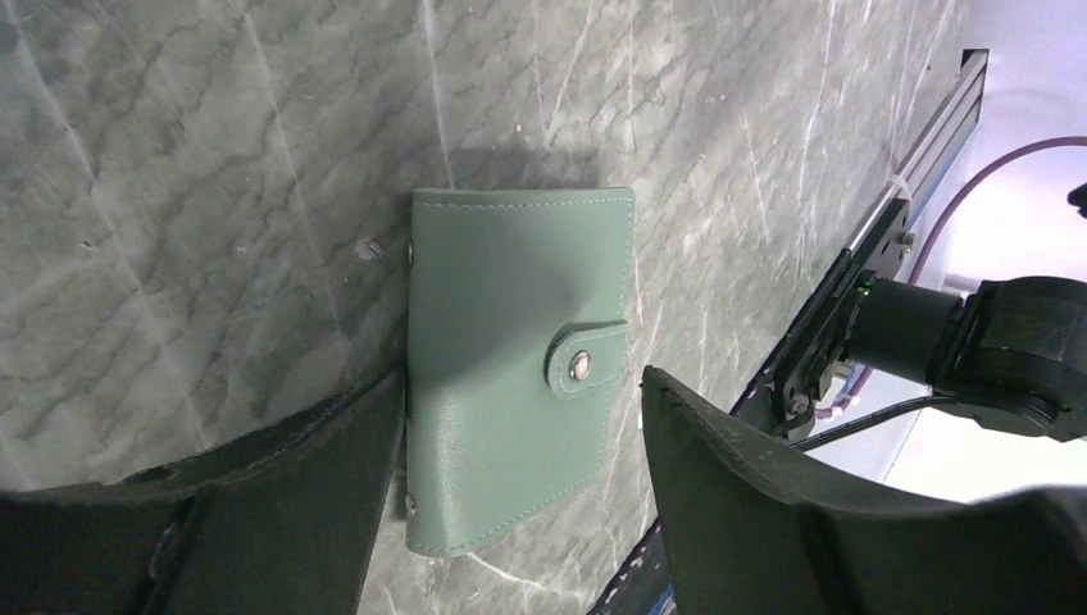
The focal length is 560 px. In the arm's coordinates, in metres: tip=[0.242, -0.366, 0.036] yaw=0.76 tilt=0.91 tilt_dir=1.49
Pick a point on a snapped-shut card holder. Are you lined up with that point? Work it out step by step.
Snapped-shut card holder: pixel (506, 320)
Spot straight below the gripper: (504, 368)
Gap right in the image: about 0.002 m
Gap up in the image: about 0.013 m
Image right, in the arm's axes = (cos(yaw), sin(yaw)) = (cos(0.76), sin(0.76)) = (0.725, 0.689)
Image up, in the arm's axes = (-sin(yaw), cos(yaw)) = (-0.689, 0.725)
Move = gap right * image right + gap up * image up = 0.002 * (0.725, 0.689) + 0.013 * (-0.689, 0.725) = (-0.008, 0.011) m
New position = tip + move = (0.242, -0.366) + (-0.008, 0.011) = (0.234, -0.355) m
Distance to move = sqrt((-0.008)^2 + 0.011^2) = 0.014 m
Lined up (within 0.02 m)? 0.014 < 0.02, so yes
